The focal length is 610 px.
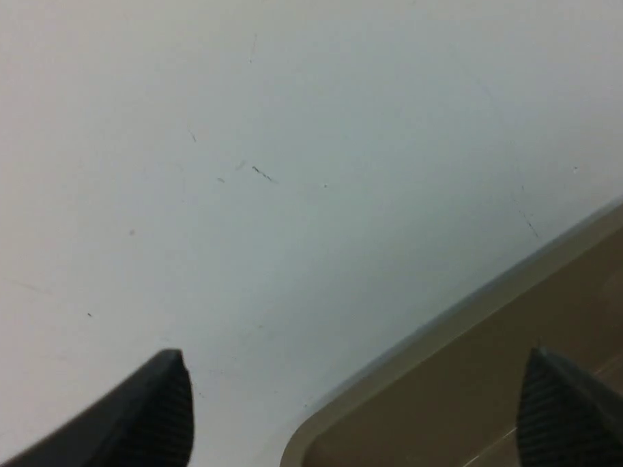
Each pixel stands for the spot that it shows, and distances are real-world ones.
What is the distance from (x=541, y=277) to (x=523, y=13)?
15.0 centimetres

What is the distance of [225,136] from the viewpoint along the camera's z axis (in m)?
0.287

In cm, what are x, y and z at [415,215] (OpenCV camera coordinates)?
(5.9, -1.0, 35.0)

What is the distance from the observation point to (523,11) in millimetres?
313

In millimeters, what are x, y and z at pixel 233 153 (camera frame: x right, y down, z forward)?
(-37, -38, 292)

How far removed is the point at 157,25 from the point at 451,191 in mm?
182

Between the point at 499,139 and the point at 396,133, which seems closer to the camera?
the point at 396,133

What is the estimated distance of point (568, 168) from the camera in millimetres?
377

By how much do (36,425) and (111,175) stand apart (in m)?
0.142

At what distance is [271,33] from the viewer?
0.894ft

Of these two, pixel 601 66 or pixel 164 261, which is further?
pixel 601 66

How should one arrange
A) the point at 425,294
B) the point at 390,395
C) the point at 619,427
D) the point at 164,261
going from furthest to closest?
1. the point at 425,294
2. the point at 390,395
3. the point at 164,261
4. the point at 619,427

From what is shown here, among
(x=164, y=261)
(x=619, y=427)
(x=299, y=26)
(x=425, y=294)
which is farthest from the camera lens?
(x=425, y=294)

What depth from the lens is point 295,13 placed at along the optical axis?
27.2 cm

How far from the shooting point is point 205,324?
13.04 inches

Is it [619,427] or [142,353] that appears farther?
[142,353]

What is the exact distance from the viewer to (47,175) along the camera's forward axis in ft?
0.877

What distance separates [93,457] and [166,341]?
0.832ft

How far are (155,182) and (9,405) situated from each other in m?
0.136

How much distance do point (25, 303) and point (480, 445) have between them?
277mm

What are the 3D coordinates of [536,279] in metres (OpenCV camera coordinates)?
(0.135, 0.027, 0.363)

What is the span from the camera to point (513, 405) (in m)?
0.386

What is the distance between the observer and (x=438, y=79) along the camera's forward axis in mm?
313
